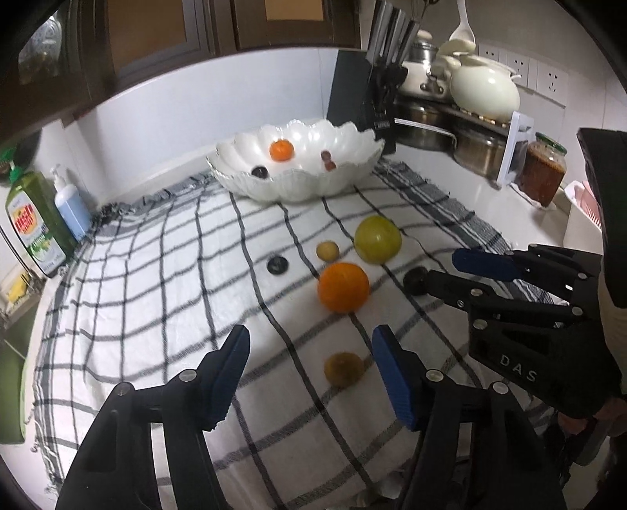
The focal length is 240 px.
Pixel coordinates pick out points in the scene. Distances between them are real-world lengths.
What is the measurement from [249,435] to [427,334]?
0.537ft

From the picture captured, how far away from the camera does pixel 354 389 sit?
0.524ft

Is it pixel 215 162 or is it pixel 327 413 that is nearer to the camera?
pixel 327 413

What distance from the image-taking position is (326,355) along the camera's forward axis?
18.2 cm

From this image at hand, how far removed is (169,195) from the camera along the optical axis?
405 millimetres

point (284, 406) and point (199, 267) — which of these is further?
point (199, 267)

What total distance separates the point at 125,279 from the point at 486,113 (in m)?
0.666

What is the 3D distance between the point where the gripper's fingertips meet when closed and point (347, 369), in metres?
0.049

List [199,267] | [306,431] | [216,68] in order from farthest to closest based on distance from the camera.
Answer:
[216,68] > [199,267] > [306,431]

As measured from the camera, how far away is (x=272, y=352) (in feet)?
0.611

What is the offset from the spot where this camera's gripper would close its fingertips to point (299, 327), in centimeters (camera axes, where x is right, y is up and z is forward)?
(-0.9, -1.7, 7.1)

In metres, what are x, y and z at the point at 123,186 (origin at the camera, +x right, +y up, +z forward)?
(-0.405, 0.172, 0.383)

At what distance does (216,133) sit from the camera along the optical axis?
43.4cm

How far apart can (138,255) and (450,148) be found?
0.692 metres

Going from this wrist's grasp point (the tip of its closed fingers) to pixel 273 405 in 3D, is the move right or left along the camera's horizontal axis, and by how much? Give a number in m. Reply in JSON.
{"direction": "left", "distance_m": 0.027}

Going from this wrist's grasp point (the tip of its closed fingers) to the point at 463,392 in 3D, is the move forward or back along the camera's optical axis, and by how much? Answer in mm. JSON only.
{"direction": "back", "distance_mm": 67}

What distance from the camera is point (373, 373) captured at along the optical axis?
0.547ft

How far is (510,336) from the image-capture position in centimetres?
7.3

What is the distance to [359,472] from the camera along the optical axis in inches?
4.55

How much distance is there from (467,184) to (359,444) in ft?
1.481

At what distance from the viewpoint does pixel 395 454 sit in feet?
0.398

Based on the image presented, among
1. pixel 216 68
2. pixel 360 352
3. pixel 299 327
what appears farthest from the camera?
pixel 216 68

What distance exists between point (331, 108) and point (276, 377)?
0.523 metres

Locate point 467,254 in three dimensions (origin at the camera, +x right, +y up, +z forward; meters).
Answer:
(0.115, 0.009, 0.150)

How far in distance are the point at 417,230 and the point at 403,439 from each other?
233mm

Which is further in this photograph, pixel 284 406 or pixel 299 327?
pixel 299 327

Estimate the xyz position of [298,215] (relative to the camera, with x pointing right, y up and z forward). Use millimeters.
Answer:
(-16, 67, 314)
